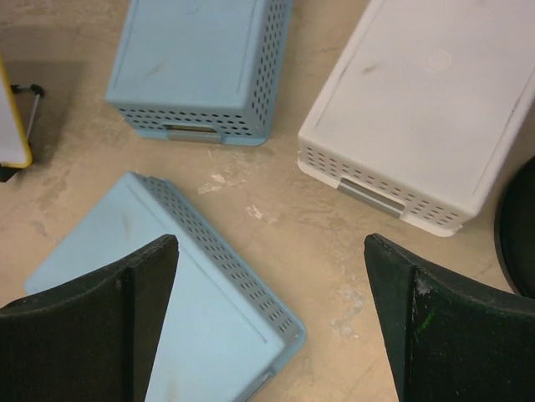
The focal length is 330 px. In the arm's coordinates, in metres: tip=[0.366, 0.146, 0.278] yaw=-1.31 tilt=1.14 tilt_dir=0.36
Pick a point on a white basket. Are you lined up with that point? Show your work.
White basket: at (411, 126)
Going straight down, the gripper lands at: (318, 268)
Gap right in the picture ≈ 0.104 m
Gap up in the picture ≈ 0.133 m
Picture right, in the arm's axes = (cos(yaw), sin(yaw)) = (cos(-1.31), sin(-1.31)) = (0.258, -0.966)
Picture up, in the arm's axes = (-sin(yaw), cos(yaw)) = (0.966, 0.258)
Move = gap right × picture right + gap up × picture up = 0.104 × (0.258, -0.966) + 0.133 × (0.966, 0.258) = (0.155, -0.066) m
Target = tip + move = (0.366, 0.146) + (0.155, -0.066) = (0.521, 0.080) m
Distance to move = √(0.155² + (-0.066)²) = 0.168 m
Lined up (within 0.02 m)? 0.168 ≥ 0.02, so no
